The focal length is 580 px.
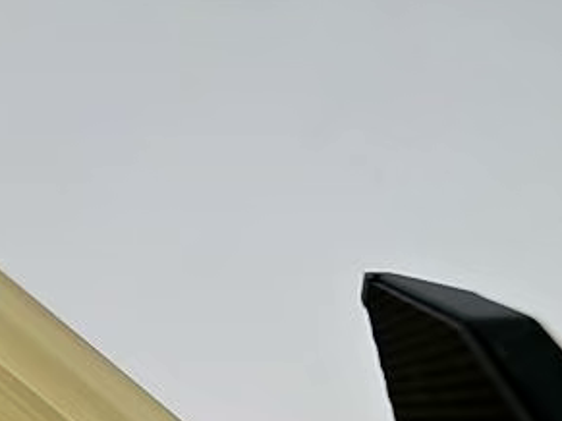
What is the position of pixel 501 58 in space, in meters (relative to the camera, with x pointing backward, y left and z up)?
(-0.653, -0.219, 0.153)

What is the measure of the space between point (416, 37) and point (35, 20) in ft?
1.339

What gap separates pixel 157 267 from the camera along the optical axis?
2.173 feet

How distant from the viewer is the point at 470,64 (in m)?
0.653

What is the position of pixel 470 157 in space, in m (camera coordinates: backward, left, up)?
(-0.665, -0.194, 0.055)

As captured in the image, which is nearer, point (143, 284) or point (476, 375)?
point (476, 375)

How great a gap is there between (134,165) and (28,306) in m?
0.209

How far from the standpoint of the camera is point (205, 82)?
0.637m

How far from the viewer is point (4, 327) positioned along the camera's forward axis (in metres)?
0.566

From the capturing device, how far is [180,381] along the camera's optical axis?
69.0cm

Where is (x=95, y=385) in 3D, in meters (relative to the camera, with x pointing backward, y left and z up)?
(-0.612, 0.202, -0.192)

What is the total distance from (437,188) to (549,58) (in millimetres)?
168

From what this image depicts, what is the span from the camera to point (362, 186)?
0.661m

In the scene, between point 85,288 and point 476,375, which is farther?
point 85,288

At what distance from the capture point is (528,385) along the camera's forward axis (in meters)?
0.066

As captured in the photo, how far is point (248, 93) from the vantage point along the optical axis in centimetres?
64.1

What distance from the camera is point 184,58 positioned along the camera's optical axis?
2.075 feet

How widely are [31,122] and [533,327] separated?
65.4 cm

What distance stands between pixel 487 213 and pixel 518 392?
0.636 meters

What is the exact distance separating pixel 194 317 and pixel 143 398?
0.119 meters
